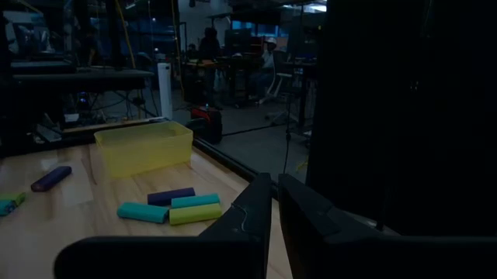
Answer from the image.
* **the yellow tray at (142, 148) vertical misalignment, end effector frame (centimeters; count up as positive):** -13.3
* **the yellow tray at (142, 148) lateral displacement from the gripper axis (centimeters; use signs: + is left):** 22.6
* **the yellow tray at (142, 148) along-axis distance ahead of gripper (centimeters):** 36.6
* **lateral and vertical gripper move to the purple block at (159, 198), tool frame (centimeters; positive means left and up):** [15.8, -17.3]
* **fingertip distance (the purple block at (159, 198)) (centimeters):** 34.3
